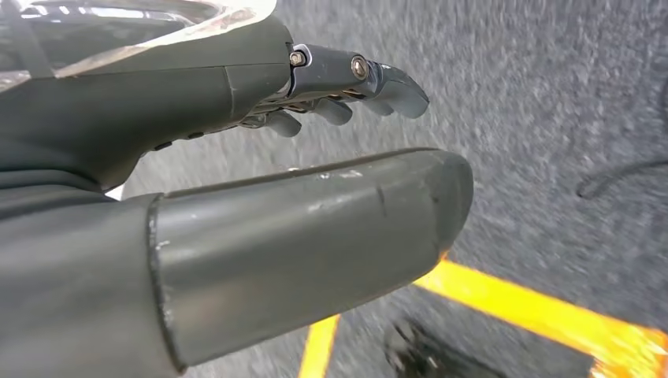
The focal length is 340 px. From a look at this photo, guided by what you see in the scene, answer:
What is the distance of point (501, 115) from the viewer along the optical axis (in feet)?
1.51

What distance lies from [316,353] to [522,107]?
52.2cm

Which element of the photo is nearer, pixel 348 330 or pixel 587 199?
pixel 587 199

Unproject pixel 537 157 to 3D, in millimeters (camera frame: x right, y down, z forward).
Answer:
(262, -45, 437)

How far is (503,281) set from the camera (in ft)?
1.48

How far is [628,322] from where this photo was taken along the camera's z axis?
0.39m

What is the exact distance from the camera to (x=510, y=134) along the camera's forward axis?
0.46 m

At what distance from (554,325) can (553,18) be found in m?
0.39

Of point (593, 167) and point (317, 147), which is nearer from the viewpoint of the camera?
point (593, 167)

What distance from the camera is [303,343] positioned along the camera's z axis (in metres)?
0.64

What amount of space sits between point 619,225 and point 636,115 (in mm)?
127

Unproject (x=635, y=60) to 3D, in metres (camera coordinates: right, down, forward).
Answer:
(0.345, -0.151, 0.387)

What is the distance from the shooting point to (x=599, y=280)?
402mm

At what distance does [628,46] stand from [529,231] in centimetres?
24.2

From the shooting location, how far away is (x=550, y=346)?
421mm

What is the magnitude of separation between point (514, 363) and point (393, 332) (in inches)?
6.69

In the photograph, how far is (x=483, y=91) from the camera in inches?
18.65

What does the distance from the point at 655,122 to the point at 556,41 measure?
0.479 feet

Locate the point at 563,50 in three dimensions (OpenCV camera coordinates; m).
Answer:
(0.288, -0.177, 0.424)

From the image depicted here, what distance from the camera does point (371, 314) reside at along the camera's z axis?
552mm
